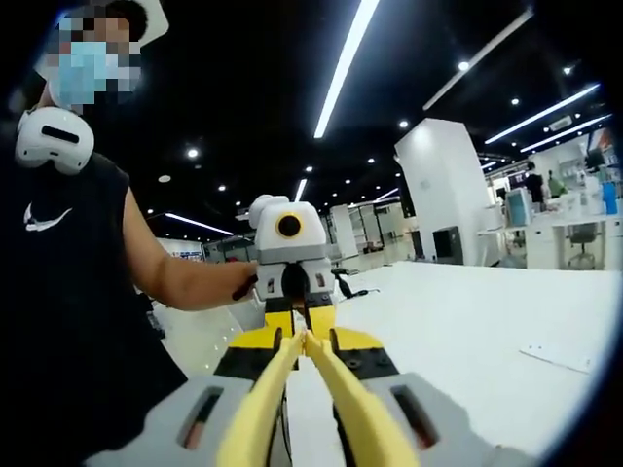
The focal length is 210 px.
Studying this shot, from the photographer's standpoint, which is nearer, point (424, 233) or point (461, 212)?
point (461, 212)

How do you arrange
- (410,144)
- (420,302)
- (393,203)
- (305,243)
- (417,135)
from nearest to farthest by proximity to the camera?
(305,243) → (420,302) → (417,135) → (410,144) → (393,203)

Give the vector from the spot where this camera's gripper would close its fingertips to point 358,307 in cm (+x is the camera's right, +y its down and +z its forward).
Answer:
(25.6, 30.7, 87.4)

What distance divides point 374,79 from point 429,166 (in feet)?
5.110

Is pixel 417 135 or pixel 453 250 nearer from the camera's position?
pixel 453 250

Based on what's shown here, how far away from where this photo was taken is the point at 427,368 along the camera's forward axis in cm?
38.8

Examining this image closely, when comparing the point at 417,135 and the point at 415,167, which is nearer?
the point at 417,135

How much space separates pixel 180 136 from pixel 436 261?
410.7 cm

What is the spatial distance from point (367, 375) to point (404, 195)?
3.946 metres

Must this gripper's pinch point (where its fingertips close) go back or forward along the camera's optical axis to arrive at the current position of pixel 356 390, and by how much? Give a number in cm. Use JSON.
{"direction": "back", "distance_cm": 7.7}

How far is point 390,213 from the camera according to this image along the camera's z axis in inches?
213.02

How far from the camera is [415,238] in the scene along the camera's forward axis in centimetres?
346.8

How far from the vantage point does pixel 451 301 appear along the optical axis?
0.701m

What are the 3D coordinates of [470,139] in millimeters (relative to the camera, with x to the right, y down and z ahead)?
(2817, -1708, 2370)

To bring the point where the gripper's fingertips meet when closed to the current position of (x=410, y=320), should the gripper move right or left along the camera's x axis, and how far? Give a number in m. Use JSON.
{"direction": "right", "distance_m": 0.397}

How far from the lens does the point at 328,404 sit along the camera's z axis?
0.376 metres

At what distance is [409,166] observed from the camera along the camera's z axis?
9.989ft

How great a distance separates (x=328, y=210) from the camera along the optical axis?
567.1 cm

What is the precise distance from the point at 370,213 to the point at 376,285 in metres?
4.551

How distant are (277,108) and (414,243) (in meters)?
3.230

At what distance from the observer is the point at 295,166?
3.841 metres

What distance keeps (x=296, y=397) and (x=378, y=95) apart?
299.3cm

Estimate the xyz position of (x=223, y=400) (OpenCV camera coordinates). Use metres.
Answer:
(-0.026, 0.051, 0.045)

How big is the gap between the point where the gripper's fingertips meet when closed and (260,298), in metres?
0.112

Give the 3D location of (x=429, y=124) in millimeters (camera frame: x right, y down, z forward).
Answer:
(1812, -1697, 2282)

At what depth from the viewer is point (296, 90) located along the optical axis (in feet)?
6.315

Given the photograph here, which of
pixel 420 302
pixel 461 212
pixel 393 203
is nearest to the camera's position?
pixel 420 302
